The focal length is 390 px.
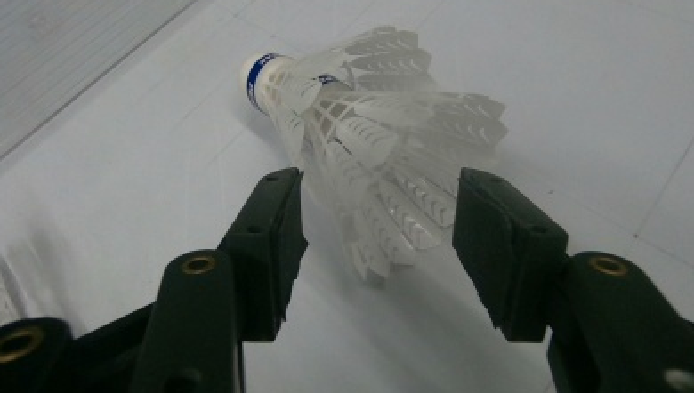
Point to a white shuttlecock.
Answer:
[372,111]

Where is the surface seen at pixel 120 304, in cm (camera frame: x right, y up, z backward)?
(-8.8, -4.2, -15.0)

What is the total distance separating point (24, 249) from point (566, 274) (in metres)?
0.205

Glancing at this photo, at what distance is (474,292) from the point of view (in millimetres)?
132

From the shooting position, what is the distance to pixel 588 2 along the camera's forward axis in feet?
0.580

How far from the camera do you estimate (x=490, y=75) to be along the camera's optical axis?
6.62 inches

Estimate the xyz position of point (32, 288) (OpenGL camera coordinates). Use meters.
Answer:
(-0.129, -0.038, -0.159)

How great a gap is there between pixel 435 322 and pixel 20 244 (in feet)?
0.585

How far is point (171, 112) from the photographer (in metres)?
0.187

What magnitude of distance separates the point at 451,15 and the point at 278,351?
0.553ft

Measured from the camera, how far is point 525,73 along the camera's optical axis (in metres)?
0.166

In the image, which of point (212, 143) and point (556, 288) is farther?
point (212, 143)

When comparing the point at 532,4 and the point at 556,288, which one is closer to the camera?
the point at 556,288

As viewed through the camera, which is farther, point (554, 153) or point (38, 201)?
point (38, 201)

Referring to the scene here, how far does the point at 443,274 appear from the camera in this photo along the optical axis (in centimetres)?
13.6

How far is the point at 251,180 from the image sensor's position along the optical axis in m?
0.164

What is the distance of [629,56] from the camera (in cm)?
16.2

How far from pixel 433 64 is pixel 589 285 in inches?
5.30
